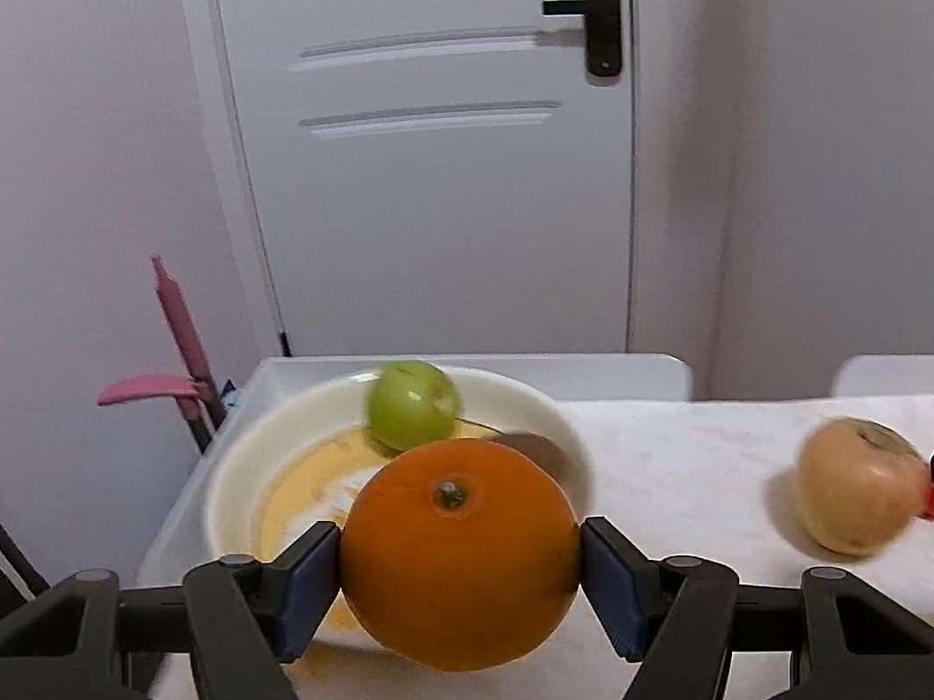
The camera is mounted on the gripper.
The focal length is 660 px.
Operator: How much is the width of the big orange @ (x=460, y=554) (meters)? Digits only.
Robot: 0.051
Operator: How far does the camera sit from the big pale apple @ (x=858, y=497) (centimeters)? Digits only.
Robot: 26.4
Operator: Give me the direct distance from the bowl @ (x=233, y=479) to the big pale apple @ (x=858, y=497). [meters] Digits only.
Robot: 0.315
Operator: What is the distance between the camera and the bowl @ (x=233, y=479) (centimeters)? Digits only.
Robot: 33.6
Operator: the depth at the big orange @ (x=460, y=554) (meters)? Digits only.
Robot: 0.125
